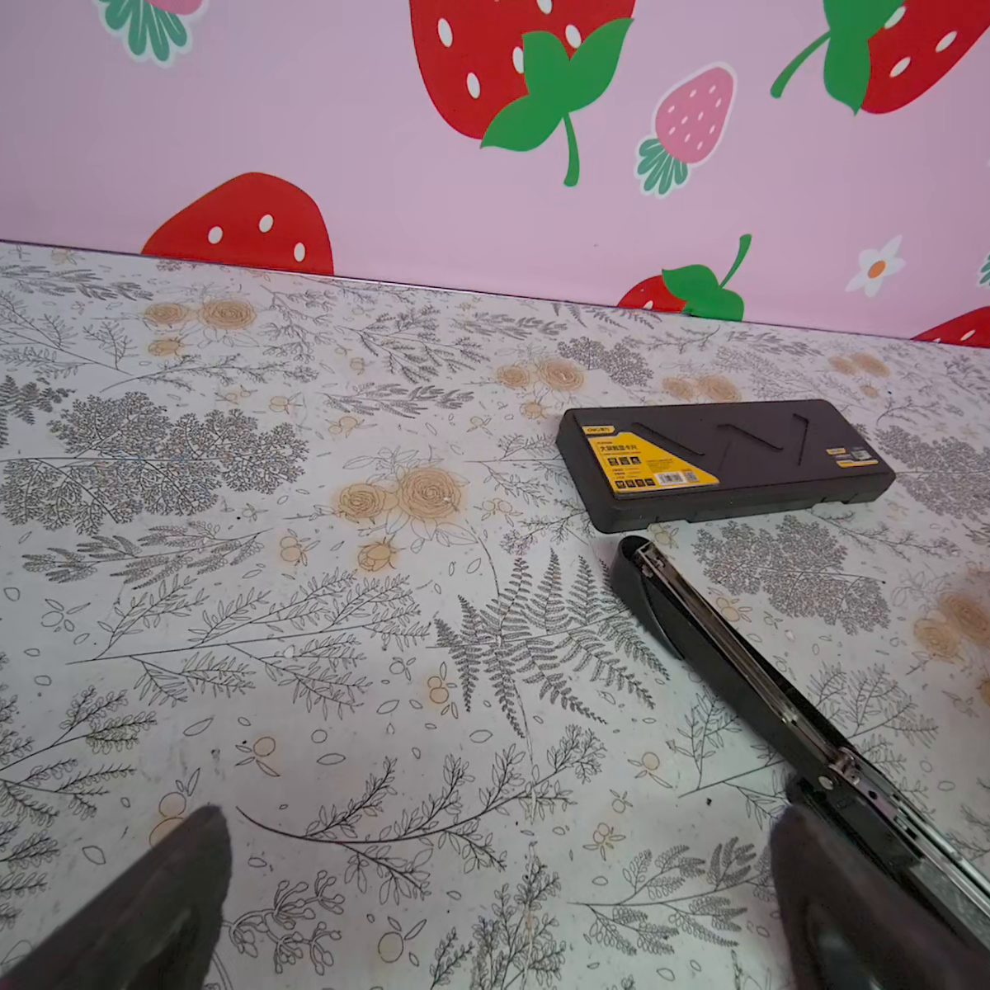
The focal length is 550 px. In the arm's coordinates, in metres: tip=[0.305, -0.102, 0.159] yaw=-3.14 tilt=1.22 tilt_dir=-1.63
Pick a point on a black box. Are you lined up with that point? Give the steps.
Black box: pixel (728, 459)
Spot straight below the gripper: (426, 967)
Offset right in the image: about 0.185 m
Offset up in the image: about 0.264 m
Image right, in the arm's axes = (cos(yaw), sin(yaw)) = (cos(-3.14), sin(-3.14)) = (-1.000, -0.002)
Image up, in the arm's axes = (-sin(yaw), cos(yaw)) = (0.002, -1.000)
Move = offset right * image right + offset up * image up = 0.185 * (-1.000, -0.002) + 0.264 * (0.002, -1.000) = (-0.184, -0.264) m
New position = tip + move = (0.305, -0.102) + (-0.184, -0.264) = (0.121, -0.366) m
Length of the move = sqrt((-0.184)^2 + (-0.264)^2) = 0.322 m
Lined up (within 0.02 m)? 0.322 >= 0.02, so no
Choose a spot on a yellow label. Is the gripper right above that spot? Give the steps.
Yellow label: pixel (639, 465)
Spot straight below the gripper: (426, 967)
Offset right in the image: about 0.115 m
Offset up in the image: about 0.243 m
Image right, in the arm's axes = (cos(yaw), sin(yaw)) = (cos(-3.14), sin(-3.14)) = (-1.000, -0.002)
Image up, in the arm's axes = (-sin(yaw), cos(yaw)) = (0.002, -1.000)
Move = offset right * image right + offset up * image up = 0.115 * (-1.000, -0.002) + 0.243 * (0.002, -1.000) = (-0.115, -0.243) m
New position = tip + move = (0.305, -0.102) + (-0.115, -0.243) = (0.190, -0.345) m
Length of the move = sqrt((-0.115)^2 + (-0.243)^2) = 0.269 m
Lined up (within 0.02 m)? 0.269 >= 0.02, so no
